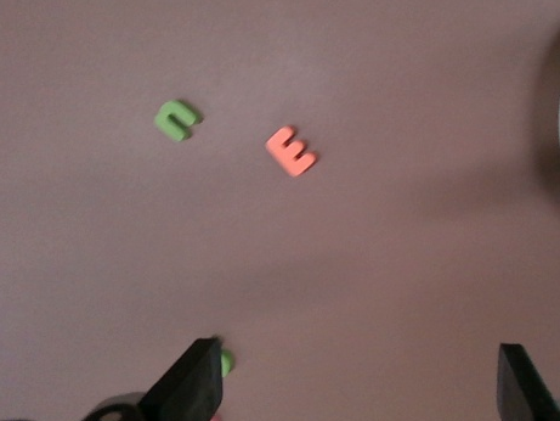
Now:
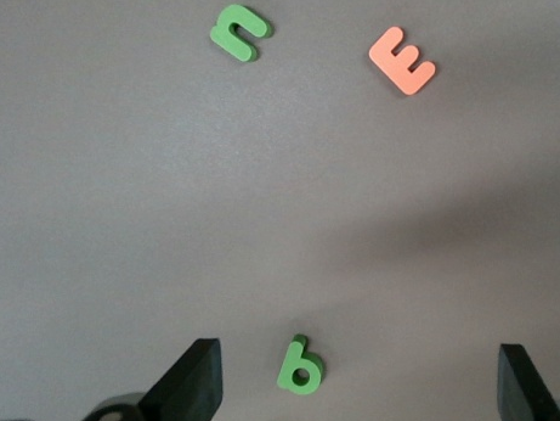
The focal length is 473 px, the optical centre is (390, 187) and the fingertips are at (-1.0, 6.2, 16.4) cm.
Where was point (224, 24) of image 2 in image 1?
[163, 114]
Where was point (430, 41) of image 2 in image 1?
[311, 138]
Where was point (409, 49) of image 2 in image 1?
[295, 143]
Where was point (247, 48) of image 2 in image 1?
[180, 131]
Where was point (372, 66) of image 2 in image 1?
[269, 153]
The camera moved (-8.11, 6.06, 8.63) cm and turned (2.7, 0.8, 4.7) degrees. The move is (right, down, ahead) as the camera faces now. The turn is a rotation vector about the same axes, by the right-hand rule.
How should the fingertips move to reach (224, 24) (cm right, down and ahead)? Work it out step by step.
In image 1: (163, 114)
Lens distortion: small
Without the rotation = (163, 114) rotated by (-2.7, -0.8, -4.7) degrees = (152, 155)
Parallax in y = 155 - 24 = 131 px
Pixels from centre = 155 - 187 = -32 px
Depth = (focal length · move down - pixels from centre · move ahead) / parallax = (473 · 6.06 - (-32) · 8.63) / 131 = (2866.38 - (-276.16)) / 131 = 3142.54 / 131 = 24.0 cm
Right of the camera = (x - centre x) · depth / focal length = (224 - 390) · 24.0 / 473 = -8.4 cm
Down from the camera = (y - centre y) · depth / focal length = (24 - 187) · 24.0 / 473 = -8.3 cm
From the fingertips = (right, down, depth) - fingertips = (-8.4, -8.3, 24.0) - (-1.0, 6.2, 16.4) = (-7.4, -14.5, 7.6) cm
Between the fingers? no
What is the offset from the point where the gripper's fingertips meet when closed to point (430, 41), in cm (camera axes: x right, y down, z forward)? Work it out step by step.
In image 1: (311, 138)
Lens distortion: small
Without the rotation = (311, 138) rotated by (-2.7, -0.8, -4.7) degrees = (302, 167)
Parallax in x = 302 - 430 = -128 px
Pixels from centre = 302 - 390 = -88 px
Depth = (focal length · move right - pixels from centre · move ahead) / parallax = (473 · (-8.11) - (-88) · 8.63) / (-128) = (-3836.03 - (-759.44)) / (-128) = -3076.59 / (-128) = 24.0 cm
Right of the camera = (x - centre x) · depth / focal length = (430 - 390) · 24.0 / 473 = 2.0 cm
Down from the camera = (y - centre y) · depth / focal length = (41 - 187) · 24.0 / 473 = -7.4 cm
From the fingertips = (right, down, depth) - fingertips = (2.0, -7.4, 24.0) - (-1.0, 6.2, 16.4) = (3.0, -13.6, 7.6) cm
Between the fingers? no
